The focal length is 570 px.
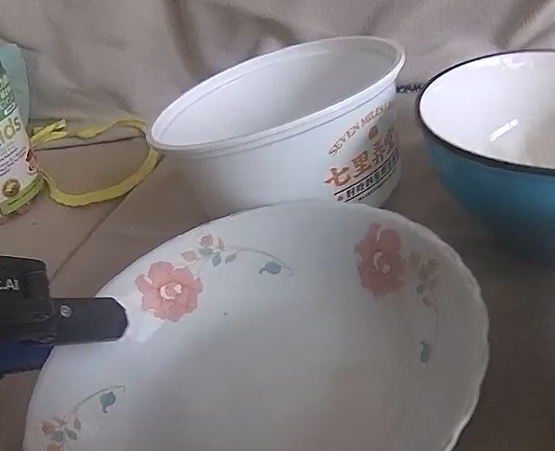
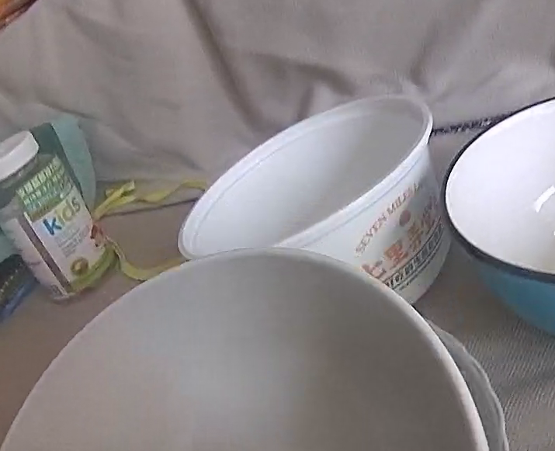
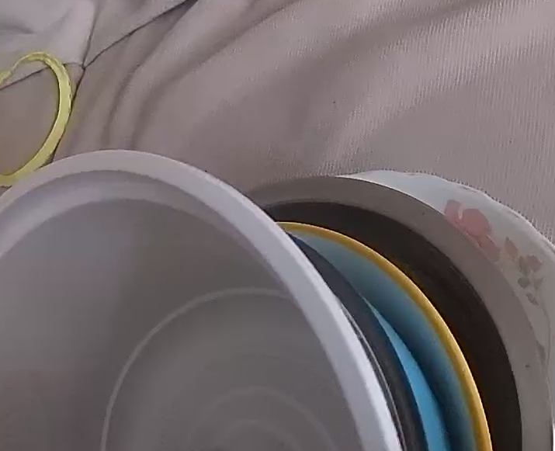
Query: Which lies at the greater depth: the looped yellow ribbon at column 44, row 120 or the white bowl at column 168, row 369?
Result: The looped yellow ribbon, it's more distant.
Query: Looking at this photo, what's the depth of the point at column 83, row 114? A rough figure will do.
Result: The depth is 17in.
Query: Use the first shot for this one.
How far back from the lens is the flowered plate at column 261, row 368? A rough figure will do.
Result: Estimated at 10in.
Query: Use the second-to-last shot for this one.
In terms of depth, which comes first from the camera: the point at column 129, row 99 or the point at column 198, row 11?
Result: Pretty sure it's the point at column 198, row 11.
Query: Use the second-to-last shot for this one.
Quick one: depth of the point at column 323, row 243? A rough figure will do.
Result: Estimated at 10in.
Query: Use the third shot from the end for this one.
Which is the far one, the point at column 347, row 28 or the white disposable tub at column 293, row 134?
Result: Probably the point at column 347, row 28.
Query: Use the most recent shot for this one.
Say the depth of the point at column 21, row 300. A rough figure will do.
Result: Roughly 6in.
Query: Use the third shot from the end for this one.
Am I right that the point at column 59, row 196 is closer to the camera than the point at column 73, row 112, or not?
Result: Yes
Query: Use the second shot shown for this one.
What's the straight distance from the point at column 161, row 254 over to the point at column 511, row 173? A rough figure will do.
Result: Approximately 14in.
